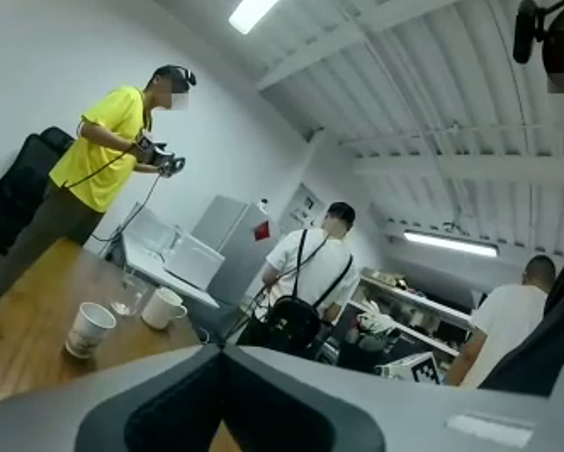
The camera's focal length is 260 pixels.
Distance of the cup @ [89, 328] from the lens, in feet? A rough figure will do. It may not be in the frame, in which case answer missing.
1
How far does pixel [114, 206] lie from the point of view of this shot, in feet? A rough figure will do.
6
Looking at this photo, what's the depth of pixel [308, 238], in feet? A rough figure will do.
5
